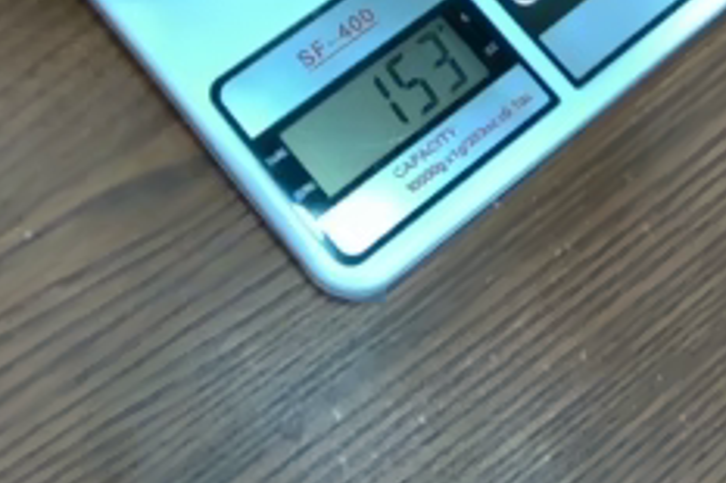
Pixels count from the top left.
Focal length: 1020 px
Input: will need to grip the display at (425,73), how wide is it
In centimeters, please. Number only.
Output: 2.1
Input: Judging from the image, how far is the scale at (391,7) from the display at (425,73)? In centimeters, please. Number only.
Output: 1.9
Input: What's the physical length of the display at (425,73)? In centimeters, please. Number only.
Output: 5.1
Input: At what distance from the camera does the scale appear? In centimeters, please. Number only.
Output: 25.4
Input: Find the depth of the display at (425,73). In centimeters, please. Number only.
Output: 24.9
